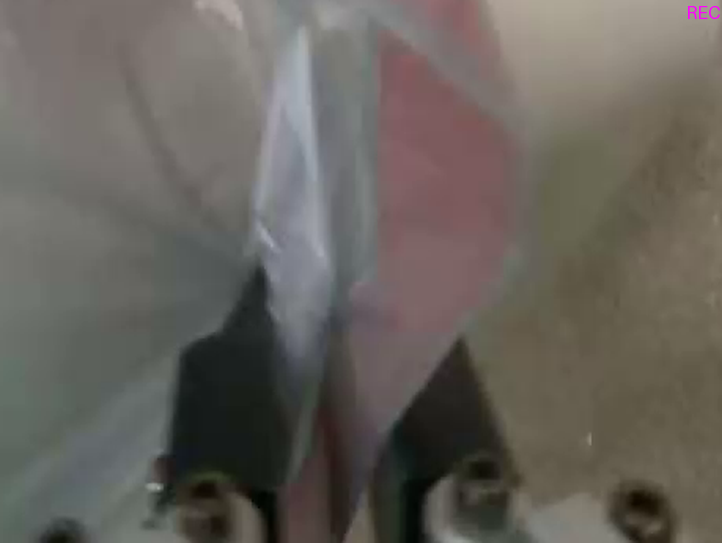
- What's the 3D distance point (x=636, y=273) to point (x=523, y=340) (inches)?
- 2.8in
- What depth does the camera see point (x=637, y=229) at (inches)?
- 17.5in
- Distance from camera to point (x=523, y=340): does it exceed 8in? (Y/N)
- Y
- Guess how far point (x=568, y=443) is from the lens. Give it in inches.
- 17.5in
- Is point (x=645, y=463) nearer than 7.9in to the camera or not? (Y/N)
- N
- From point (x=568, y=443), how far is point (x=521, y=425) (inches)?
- 1.2in
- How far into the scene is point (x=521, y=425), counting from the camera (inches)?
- 18.4in
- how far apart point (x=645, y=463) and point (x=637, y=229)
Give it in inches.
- 3.8in
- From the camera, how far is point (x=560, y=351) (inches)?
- 18.0in
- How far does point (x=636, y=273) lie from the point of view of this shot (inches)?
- 17.3in
